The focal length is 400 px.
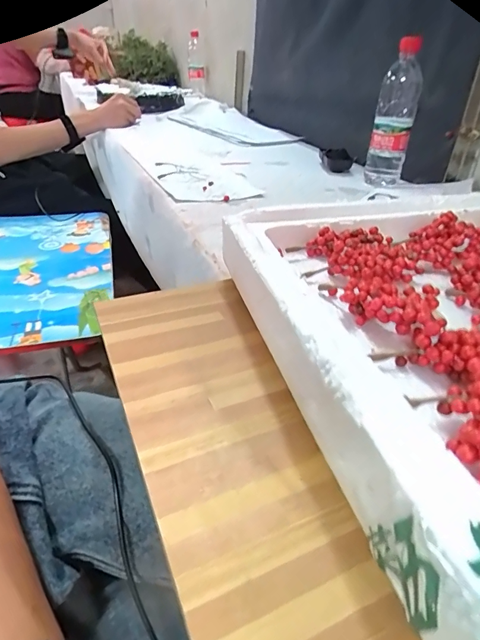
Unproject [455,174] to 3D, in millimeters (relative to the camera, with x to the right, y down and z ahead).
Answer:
(398, -268, 736)

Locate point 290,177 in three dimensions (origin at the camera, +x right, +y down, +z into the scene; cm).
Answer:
(9.5, -26.8, 75.1)

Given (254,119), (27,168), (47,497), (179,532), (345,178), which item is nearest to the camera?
(179,532)

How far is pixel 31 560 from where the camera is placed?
267 millimetres

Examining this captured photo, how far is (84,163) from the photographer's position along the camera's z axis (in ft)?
4.542

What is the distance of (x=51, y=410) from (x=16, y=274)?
612 mm

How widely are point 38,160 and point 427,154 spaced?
1014 mm

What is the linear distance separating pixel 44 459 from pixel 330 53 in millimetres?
1020

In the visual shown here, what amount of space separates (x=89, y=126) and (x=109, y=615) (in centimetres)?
113.8

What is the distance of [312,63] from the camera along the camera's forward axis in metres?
0.999

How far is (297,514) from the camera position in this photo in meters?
0.177

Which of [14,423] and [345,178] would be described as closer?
[14,423]

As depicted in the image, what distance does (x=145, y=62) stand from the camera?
6.434 feet

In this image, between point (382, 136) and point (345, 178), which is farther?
point (345, 178)

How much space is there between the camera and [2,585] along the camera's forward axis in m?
0.239

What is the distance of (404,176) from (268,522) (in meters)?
0.741

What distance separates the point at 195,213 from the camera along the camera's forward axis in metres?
0.543

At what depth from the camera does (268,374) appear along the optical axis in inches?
9.95

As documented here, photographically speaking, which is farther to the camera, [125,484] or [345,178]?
[345,178]

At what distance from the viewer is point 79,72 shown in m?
2.020

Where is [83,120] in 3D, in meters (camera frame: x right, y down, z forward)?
(-0.426, -0.544, 1.085)

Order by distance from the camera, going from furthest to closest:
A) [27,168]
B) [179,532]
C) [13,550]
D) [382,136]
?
[27,168] → [382,136] → [13,550] → [179,532]

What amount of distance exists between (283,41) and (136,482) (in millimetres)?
1178
